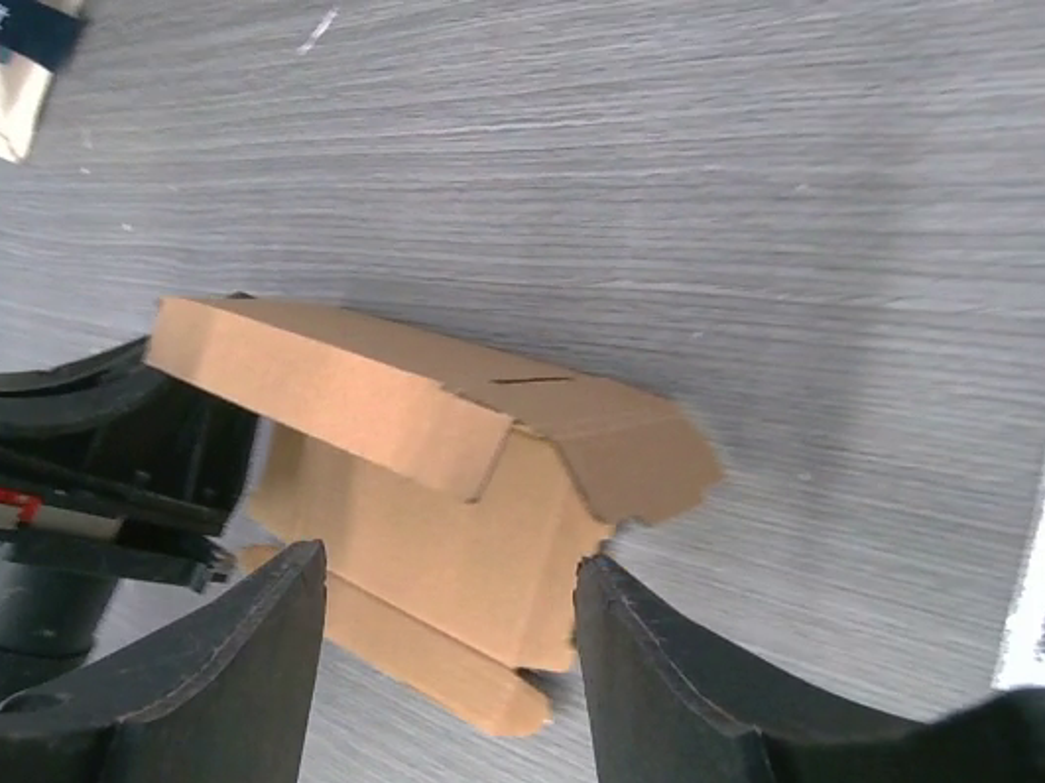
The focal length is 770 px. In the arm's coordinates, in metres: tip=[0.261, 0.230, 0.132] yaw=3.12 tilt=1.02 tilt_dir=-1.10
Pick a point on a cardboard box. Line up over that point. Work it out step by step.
Cardboard box: pixel (455, 471)
Going straight down, the gripper lands at: (678, 521)
Gap right in the image ~ -0.020 m
Gap up in the image ~ 0.018 m
Image right, in the arm's axes = (cos(yaw), sin(yaw)) = (cos(3.12), sin(3.12)) = (-1.000, 0.022)
Image up, in the arm's axes = (-sin(yaw), cos(yaw)) = (-0.022, -1.000)
Move = gap right * image right + gap up * image up = -0.020 * (-1.000, 0.022) + 0.018 * (-0.022, -1.000) = (0.020, -0.018) m
Target = tip + move = (0.261, 0.230) + (0.020, -0.018) = (0.281, 0.212) m
Distance to move = sqrt(0.020**2 + (-0.018)**2) = 0.027 m
Lined up before moving (within 0.02 m)? 0.027 >= 0.02, so no
